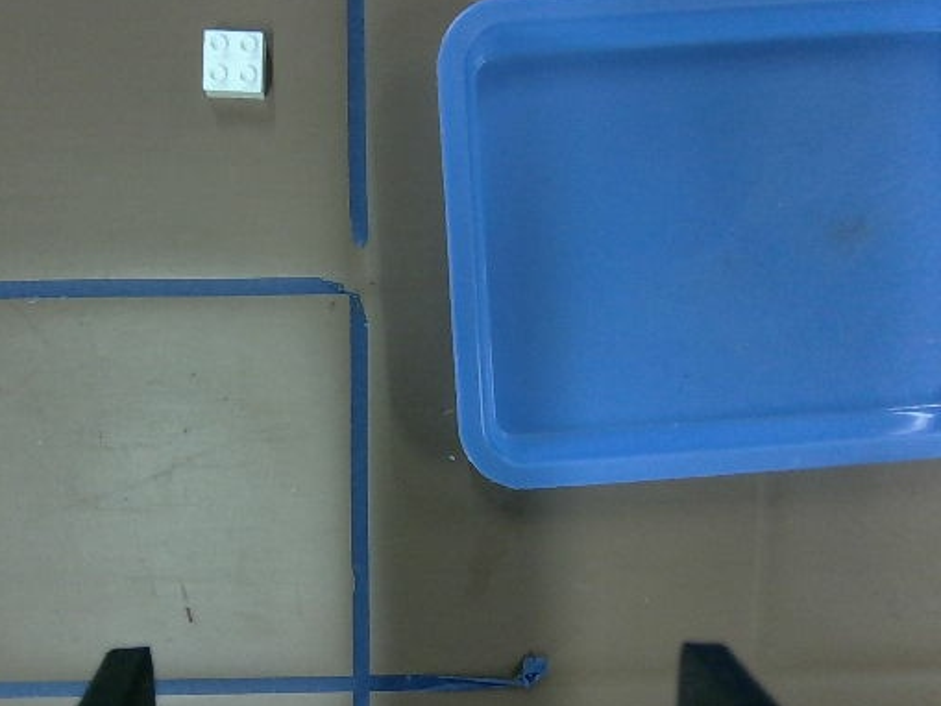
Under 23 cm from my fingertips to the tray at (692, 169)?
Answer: no
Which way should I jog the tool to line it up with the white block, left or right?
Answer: left
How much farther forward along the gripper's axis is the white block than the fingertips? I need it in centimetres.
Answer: 33.4 cm
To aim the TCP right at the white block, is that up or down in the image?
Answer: up
